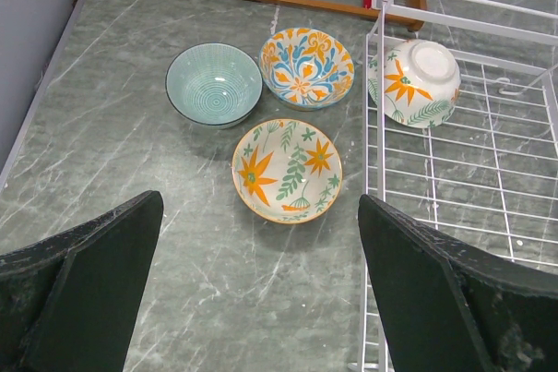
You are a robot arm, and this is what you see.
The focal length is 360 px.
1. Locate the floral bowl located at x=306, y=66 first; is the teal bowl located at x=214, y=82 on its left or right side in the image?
Left
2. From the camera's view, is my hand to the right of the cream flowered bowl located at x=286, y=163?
No
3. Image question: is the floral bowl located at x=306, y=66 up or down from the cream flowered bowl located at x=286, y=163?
Up
